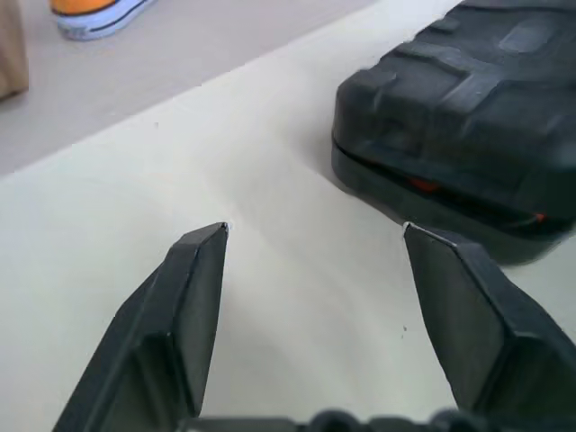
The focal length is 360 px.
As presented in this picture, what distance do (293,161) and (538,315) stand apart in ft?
0.488

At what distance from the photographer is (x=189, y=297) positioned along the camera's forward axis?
67 mm

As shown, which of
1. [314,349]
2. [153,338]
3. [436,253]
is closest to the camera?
[153,338]

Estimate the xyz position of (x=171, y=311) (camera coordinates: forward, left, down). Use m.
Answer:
(0.062, 0.021, 0.017)

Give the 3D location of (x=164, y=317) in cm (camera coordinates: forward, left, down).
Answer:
(6.1, 2.2, 1.7)

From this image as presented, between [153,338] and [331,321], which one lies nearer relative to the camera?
[153,338]

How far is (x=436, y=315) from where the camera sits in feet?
0.266

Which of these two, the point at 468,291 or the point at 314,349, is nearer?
the point at 468,291

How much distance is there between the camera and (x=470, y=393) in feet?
0.224

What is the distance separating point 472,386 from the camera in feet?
0.222

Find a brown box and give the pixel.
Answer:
(12, 45)

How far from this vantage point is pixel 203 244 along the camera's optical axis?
0.079 m

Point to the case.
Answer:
(468, 107)

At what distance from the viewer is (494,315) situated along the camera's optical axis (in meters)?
0.062

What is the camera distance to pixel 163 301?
6.4 cm

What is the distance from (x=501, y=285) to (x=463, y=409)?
0.027 m

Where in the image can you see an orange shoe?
[94, 12]

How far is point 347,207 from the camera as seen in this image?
0.580 ft
